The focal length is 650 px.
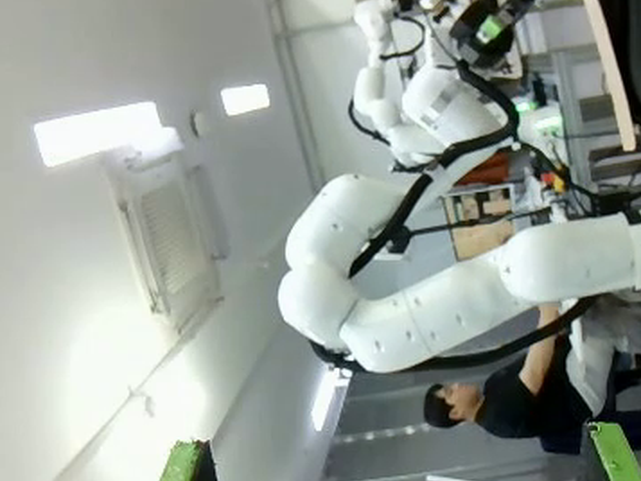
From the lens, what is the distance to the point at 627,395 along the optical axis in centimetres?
293.1

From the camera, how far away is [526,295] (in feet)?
2.836

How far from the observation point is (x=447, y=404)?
110.85 inches

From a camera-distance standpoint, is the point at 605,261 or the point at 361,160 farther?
the point at 361,160

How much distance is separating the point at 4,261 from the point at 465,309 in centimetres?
167.4

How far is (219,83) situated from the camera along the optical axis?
4241 mm

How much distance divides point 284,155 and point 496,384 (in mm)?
3053

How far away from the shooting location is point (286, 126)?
219.97 inches

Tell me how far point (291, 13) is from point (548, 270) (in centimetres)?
570.4

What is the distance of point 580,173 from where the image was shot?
222.7 centimetres

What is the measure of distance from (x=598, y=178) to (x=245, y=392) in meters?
2.258

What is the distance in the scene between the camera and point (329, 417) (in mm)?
4847

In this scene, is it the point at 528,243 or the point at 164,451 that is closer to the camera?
the point at 528,243

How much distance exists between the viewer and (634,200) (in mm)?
2237

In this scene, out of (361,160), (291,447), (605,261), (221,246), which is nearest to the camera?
(605,261)

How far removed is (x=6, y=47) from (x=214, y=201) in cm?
168.4

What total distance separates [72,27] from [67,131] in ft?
1.706

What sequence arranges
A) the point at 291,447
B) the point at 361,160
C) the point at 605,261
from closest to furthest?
the point at 605,261 < the point at 291,447 < the point at 361,160

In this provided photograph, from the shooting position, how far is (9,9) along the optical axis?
7.286 ft

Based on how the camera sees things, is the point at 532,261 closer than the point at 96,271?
Yes

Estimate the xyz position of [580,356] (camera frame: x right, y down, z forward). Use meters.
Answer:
(1.097, 0.482, 2.586)

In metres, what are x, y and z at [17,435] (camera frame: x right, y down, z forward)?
(-0.973, 0.603, 1.870)

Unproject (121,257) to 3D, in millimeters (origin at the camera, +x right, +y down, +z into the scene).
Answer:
(-850, 66, 2711)
